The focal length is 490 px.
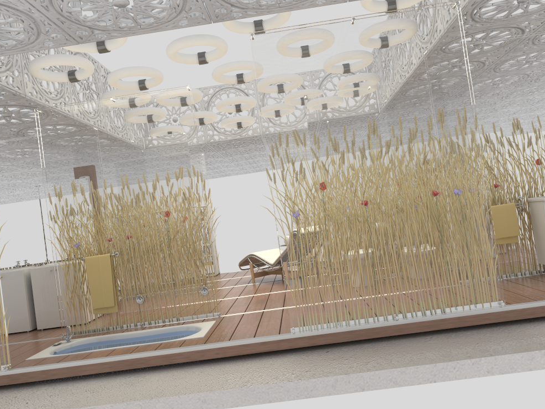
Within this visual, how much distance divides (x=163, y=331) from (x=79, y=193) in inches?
72.1

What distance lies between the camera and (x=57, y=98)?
6524 mm

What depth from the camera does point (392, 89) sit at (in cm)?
415

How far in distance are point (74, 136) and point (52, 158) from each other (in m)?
0.36

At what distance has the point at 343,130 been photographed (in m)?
4.16

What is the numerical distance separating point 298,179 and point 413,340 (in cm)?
165

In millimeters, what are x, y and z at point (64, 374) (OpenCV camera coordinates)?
(-1804, 1471, 4248)

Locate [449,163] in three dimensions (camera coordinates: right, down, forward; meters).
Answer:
(1.49, -0.35, 4.11)

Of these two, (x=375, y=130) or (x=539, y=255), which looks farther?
(x=539, y=255)

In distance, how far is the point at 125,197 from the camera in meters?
5.51

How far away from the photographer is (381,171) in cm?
414

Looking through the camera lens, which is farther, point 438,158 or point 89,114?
point 89,114

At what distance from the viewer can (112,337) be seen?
5.21 meters

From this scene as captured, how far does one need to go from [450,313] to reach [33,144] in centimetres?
584

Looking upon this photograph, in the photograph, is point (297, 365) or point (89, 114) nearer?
point (297, 365)

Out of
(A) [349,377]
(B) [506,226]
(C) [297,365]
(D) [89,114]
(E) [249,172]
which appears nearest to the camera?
(A) [349,377]

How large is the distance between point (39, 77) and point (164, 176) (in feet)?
6.31

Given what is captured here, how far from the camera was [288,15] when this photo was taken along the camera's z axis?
4.94 m

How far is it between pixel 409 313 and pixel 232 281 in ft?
16.4

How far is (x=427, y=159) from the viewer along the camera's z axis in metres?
4.12

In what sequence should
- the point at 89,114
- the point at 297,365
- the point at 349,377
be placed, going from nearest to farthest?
1. the point at 349,377
2. the point at 297,365
3. the point at 89,114

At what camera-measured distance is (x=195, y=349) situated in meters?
4.20

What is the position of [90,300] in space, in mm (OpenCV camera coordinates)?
(-2045, 1081, 5502)
